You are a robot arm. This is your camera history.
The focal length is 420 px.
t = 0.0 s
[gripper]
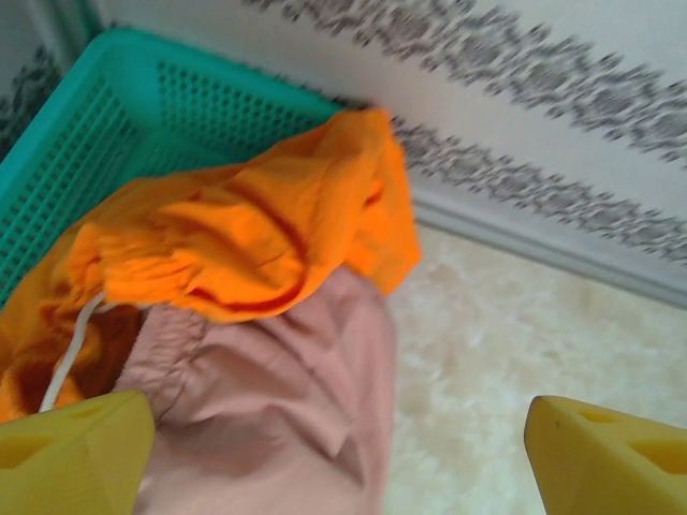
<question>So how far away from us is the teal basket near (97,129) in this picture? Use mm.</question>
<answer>385 mm.</answer>
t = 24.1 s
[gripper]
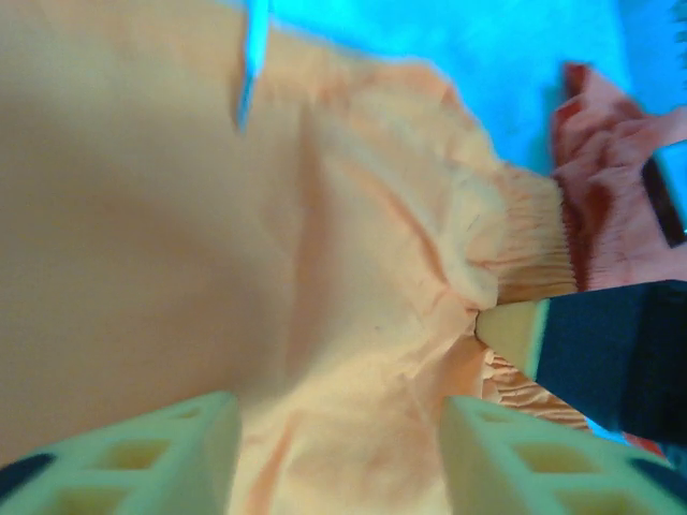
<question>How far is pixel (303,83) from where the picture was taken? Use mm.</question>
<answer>202 mm.</answer>
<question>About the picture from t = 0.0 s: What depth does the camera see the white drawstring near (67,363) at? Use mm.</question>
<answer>240 mm.</answer>
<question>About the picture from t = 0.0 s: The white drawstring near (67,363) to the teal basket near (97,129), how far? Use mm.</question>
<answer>240 mm.</answer>
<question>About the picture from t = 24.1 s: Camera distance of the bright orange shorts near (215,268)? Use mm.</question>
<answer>165 mm.</answer>
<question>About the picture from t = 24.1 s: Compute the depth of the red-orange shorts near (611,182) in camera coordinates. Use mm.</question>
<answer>297 mm.</answer>
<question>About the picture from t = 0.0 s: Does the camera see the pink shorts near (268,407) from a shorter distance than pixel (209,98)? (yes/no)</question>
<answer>Yes.</answer>
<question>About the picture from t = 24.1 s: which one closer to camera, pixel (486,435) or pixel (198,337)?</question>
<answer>Pixel (486,435).</answer>
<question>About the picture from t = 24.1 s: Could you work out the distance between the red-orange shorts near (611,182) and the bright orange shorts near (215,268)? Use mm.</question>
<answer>283 mm.</answer>
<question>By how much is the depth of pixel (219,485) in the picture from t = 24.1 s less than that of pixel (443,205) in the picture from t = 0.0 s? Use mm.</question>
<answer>435 mm.</answer>
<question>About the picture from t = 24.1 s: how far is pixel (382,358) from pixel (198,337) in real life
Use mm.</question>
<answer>74 mm.</answer>
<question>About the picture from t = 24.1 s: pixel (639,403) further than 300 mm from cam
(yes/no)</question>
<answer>No.</answer>
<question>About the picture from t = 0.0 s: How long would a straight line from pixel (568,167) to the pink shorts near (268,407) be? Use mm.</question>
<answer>366 mm.</answer>
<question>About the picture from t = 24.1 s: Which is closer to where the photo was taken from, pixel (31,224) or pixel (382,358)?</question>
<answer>Pixel (31,224).</answer>
